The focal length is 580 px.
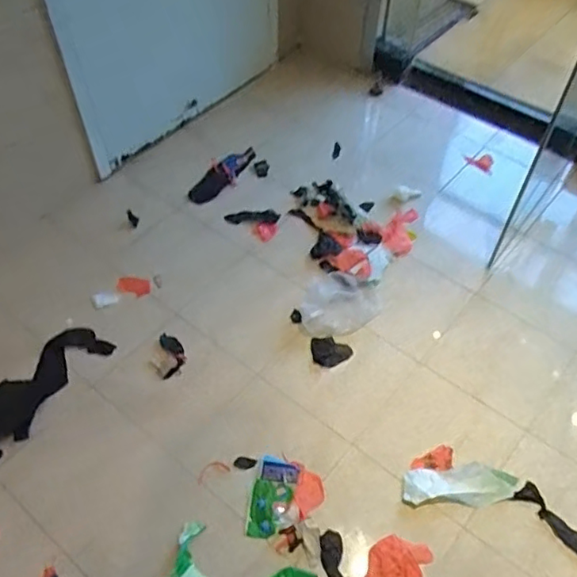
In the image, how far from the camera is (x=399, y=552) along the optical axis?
3.850 ft

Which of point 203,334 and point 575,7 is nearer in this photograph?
point 203,334

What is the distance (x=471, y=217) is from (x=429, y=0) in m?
0.74

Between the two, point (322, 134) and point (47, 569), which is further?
point (322, 134)

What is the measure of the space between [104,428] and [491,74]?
1689 mm

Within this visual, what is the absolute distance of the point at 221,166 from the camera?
5.935 ft

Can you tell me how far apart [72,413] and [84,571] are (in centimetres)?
36.3

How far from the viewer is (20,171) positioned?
5.137 feet

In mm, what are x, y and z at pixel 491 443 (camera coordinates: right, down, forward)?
(455, 350, 1299)

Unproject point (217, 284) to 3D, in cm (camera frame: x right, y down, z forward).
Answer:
(-19.7, -1.0, 159.2)

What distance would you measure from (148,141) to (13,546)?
3.978 feet

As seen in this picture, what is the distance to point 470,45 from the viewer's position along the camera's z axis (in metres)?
2.04

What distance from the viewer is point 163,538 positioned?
1.19m

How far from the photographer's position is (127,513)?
3.986ft

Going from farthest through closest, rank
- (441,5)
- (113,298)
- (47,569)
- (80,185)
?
(441,5)
(80,185)
(113,298)
(47,569)

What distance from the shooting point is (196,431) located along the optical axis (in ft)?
4.40

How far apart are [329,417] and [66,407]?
628 millimetres

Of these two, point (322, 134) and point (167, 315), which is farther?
point (322, 134)

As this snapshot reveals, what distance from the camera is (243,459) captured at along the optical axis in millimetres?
1294

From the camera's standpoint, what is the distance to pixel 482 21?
206.6cm

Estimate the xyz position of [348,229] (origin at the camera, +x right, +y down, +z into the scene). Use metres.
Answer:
(0.170, -0.167, 1.676)

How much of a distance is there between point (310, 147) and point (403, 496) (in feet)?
3.53

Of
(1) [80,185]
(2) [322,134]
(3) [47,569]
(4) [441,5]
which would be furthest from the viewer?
(4) [441,5]
